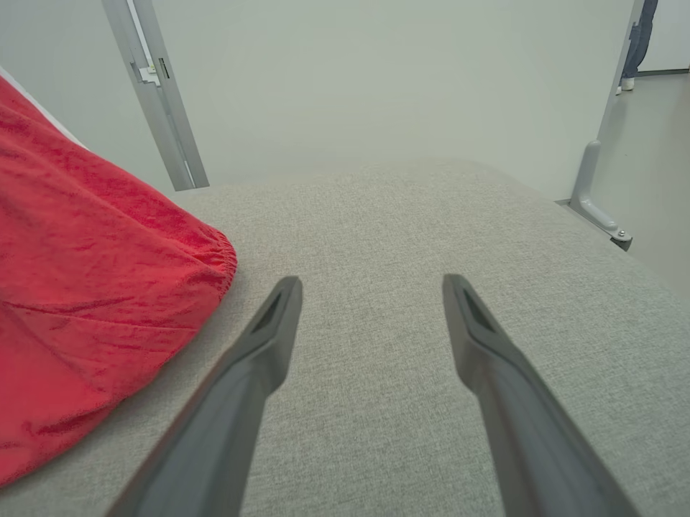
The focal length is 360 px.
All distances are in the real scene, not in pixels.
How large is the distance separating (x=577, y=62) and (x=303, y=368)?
0.947 meters

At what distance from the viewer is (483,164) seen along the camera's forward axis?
48.2 cm

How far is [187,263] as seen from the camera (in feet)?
0.789

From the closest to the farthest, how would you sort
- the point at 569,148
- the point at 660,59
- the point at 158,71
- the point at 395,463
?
1. the point at 395,463
2. the point at 158,71
3. the point at 569,148
4. the point at 660,59

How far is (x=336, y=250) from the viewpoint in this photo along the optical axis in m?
0.315

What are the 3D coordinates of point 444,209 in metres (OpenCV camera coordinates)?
(0.106, -0.053, 0.373)

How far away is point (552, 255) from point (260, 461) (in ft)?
0.909

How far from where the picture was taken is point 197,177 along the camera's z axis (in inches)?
28.98

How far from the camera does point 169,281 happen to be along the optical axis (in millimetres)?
227

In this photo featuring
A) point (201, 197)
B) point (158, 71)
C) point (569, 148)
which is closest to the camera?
point (201, 197)

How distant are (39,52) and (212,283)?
63.9cm

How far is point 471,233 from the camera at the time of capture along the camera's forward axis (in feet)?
1.094

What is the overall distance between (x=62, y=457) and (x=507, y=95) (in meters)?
0.927

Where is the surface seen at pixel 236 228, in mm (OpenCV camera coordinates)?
(-107, -30, 353)

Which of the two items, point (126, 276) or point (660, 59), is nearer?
point (126, 276)

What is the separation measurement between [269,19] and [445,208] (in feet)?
1.641

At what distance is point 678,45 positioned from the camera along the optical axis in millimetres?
2948

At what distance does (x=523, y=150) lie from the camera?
0.874m

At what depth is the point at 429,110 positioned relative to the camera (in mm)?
761

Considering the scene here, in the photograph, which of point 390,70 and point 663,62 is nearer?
point 390,70

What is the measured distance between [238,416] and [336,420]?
0.141m

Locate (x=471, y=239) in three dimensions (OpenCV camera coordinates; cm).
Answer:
(11.8, -1.8, 32.5)
